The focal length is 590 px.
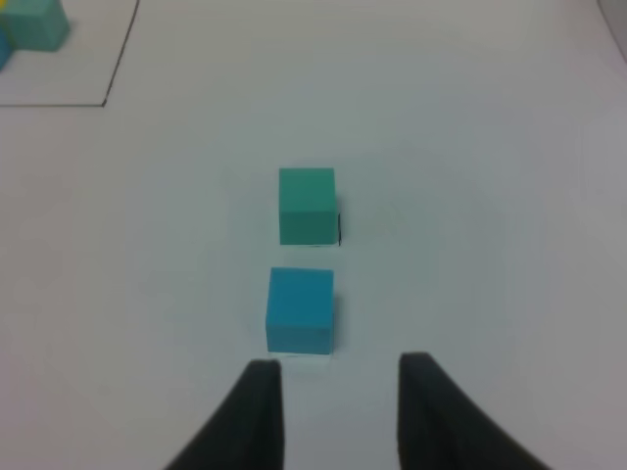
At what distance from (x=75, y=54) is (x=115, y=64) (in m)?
0.043

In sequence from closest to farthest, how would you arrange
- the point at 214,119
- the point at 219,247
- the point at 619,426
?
the point at 619,426
the point at 219,247
the point at 214,119

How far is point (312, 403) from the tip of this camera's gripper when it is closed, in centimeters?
24.5

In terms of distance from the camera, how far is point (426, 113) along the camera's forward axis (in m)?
0.527

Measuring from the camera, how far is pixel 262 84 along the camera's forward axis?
554mm

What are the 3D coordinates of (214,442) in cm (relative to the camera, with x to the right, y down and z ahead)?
(-1.4, 2.9, 8.6)

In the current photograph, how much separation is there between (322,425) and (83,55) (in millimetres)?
430

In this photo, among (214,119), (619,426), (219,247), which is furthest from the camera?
(214,119)

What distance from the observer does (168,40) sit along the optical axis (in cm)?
59.7

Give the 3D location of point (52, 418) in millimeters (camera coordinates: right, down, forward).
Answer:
(-152, 105, 349)

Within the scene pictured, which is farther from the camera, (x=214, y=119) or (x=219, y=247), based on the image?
(x=214, y=119)

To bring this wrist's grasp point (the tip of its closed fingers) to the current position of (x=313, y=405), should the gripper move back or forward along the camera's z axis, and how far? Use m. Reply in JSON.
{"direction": "forward", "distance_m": 0.235}

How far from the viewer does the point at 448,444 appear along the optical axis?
0.275 ft

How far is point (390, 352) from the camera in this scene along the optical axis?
377 mm

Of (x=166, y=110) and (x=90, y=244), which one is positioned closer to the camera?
(x=90, y=244)

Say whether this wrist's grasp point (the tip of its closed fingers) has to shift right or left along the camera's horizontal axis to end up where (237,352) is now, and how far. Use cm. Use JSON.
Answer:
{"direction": "left", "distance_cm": 5.2}

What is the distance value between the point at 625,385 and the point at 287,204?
0.241 m

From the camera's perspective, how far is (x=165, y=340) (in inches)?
15.06

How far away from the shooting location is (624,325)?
15.34 inches

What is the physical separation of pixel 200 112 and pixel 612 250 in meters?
0.352

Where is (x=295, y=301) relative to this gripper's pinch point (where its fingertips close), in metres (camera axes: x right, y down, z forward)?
(-0.014, 0.007, 0.235)

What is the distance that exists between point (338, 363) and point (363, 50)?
0.345 meters

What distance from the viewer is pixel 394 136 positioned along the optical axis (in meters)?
0.507

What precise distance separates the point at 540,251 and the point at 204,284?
241mm

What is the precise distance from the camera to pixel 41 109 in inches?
20.78

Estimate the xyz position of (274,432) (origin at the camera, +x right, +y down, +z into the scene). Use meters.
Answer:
(-0.006, 0.034, 0.104)

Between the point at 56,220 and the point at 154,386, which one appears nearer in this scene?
the point at 154,386
